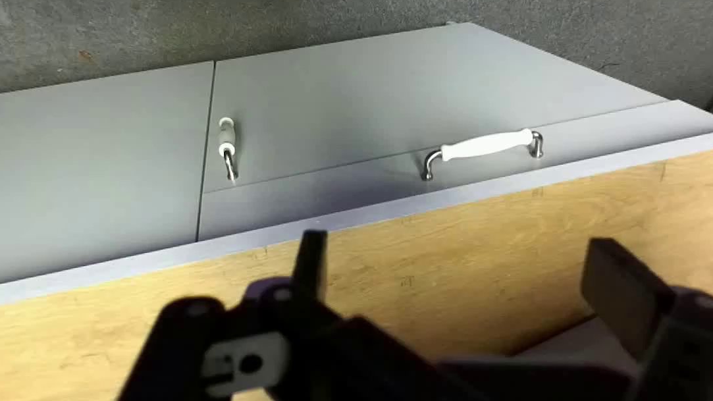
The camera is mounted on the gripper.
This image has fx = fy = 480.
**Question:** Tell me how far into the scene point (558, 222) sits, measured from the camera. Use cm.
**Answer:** Roughly 44.1 cm from the viewpoint.

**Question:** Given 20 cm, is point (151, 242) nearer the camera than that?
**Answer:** no

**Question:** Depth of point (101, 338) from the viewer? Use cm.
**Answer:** Close to 37.9 cm.

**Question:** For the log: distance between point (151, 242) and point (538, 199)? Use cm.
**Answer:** roughly 34.6 cm

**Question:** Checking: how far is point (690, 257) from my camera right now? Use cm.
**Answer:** Point (690, 257) sits about 50.8 cm away.

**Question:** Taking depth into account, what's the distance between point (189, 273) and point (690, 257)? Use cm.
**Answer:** I'd say 49.8 cm.

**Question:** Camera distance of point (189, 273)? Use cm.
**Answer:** Depth: 37.2 cm.

